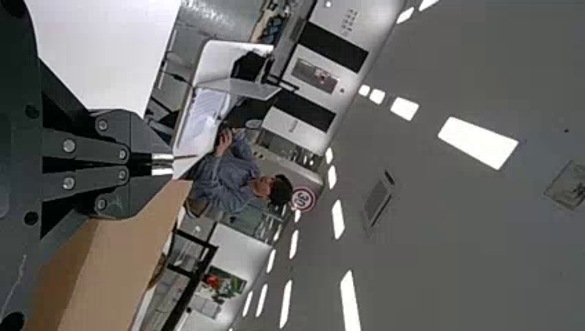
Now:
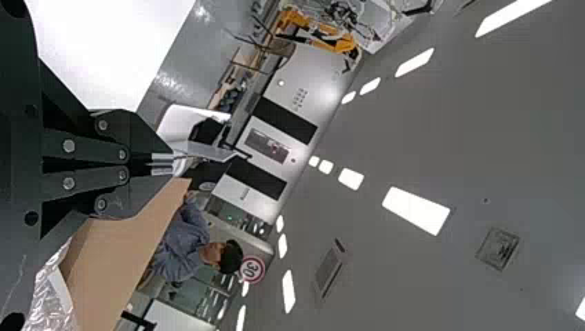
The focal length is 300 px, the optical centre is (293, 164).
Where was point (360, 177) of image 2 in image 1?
[415, 106]
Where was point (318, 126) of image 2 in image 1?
[369, 51]
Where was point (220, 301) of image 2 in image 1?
[275, 225]
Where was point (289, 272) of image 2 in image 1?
[338, 202]
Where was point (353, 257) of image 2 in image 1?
[403, 189]
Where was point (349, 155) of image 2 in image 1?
[404, 83]
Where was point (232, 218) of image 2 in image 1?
[282, 150]
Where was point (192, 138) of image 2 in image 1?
[234, 75]
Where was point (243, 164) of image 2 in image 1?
[290, 97]
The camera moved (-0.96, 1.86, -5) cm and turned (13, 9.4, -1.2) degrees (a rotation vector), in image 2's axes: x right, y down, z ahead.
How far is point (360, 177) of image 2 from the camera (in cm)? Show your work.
Same point in image 1: (415, 106)
Lens distortion: small
With the camera's turn undone = (415, 106) rotated by (-13, -9.4, 1.2) degrees = (360, 178)
Parallax in y = 178 − 177 = 1 px, too small to triangulate
Depth ≈ 491.9 cm
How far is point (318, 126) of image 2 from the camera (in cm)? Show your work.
Same point in image 1: (369, 51)
Lens distortion: small
With the camera's turn undone = (369, 51) rotated by (-13, -9.4, 1.2) degrees = (317, 127)
Parallax in x = 317 − 318 = -1 px, too small to triangulate
Depth ≈ 968.4 cm
